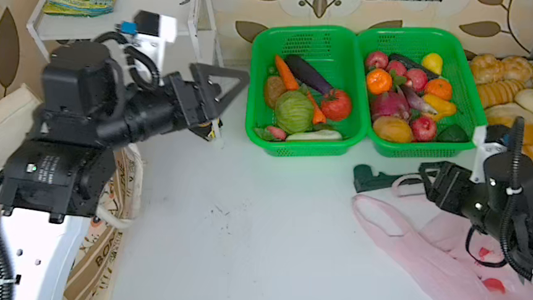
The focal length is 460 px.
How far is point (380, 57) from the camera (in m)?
1.167
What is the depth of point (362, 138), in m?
0.951
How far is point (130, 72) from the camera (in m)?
0.525
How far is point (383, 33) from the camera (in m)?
1.161
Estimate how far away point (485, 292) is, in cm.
81.6
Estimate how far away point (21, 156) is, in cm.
42.0
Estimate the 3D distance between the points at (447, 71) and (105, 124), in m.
0.908
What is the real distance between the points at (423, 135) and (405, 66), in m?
0.220
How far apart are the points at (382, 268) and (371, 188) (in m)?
0.168
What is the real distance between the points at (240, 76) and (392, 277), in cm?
54.6
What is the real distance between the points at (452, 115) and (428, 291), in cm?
41.2
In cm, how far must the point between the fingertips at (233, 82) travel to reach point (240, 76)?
4.5
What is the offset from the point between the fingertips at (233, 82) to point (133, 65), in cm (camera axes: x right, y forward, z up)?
-10.7, -7.2, 1.5
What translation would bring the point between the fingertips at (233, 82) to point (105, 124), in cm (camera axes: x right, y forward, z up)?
-12.0, -11.7, -5.1
